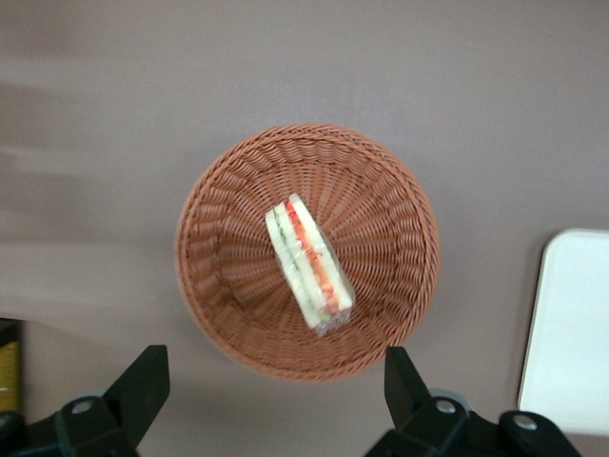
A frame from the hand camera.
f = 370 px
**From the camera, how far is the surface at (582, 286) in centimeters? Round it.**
46 cm

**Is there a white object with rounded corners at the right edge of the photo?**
Yes, there is

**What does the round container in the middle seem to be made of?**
Wicker or a similar woven material

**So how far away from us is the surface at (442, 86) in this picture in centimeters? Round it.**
43 cm

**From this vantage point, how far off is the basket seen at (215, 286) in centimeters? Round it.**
45 cm

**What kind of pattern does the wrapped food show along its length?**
White, green and red-orange stripes

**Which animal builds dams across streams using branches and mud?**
The beaver

